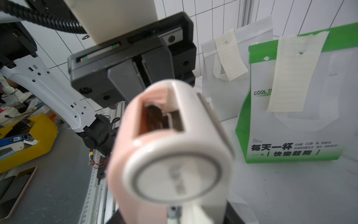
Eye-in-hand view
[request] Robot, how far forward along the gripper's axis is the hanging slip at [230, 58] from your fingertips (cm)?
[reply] Roughly 35.8cm
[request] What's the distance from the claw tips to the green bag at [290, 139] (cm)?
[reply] Roughly 32.3cm
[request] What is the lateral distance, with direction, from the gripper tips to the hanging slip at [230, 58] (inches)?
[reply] Right 6.8in
